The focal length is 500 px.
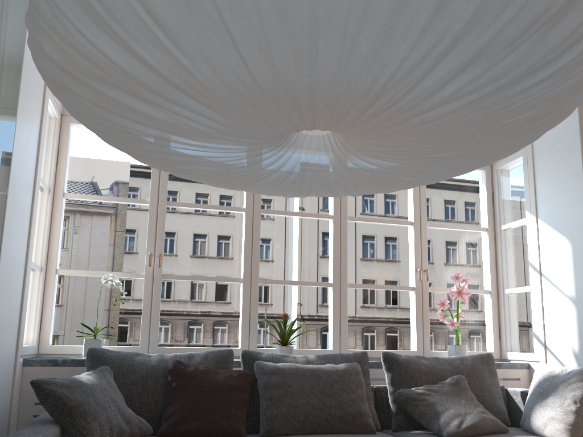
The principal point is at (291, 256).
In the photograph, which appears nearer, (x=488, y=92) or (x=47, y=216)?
(x=488, y=92)

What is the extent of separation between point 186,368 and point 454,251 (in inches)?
2042

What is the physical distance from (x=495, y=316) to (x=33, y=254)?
27.1 metres

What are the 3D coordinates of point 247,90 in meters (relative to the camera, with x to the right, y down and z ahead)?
(-0.09, -0.35, 1.06)

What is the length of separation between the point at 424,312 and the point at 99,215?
194 feet

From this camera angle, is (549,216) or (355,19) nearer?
(355,19)

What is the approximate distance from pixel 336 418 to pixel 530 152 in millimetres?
2588

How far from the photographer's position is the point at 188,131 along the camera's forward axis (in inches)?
49.3

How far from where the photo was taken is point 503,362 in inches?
149

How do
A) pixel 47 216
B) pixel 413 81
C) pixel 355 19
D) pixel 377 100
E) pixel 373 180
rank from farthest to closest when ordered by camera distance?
pixel 47 216
pixel 373 180
pixel 377 100
pixel 413 81
pixel 355 19

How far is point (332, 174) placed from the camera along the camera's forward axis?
157cm

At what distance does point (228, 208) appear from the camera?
3.73m

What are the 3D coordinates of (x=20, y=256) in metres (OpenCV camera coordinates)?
(-1.49, 0.00, 2.76)

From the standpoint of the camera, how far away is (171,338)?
57.4m

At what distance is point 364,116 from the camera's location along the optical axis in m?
1.15

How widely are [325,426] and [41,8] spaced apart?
2.34m

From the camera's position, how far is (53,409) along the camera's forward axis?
7.39 ft

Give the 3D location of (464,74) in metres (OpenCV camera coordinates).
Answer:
(0.35, -0.37, 1.02)

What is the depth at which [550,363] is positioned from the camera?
357cm

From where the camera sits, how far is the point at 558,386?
2.82 m

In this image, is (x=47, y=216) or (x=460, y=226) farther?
(x=460, y=226)

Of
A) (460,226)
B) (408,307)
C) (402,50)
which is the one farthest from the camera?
(408,307)

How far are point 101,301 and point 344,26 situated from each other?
198ft
